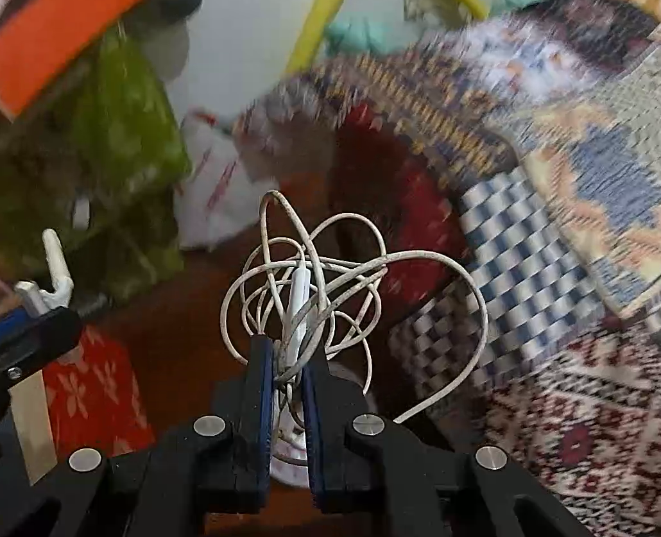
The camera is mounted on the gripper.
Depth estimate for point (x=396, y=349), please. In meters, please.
Maybe 0.413 m.

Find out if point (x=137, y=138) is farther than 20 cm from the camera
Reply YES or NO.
YES.

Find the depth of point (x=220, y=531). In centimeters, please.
60.9 cm.

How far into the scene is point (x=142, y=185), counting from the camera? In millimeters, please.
Somewhere near 575 mm.

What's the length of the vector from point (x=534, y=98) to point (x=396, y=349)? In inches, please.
approx 12.7 in

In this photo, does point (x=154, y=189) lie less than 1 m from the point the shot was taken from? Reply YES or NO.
YES.

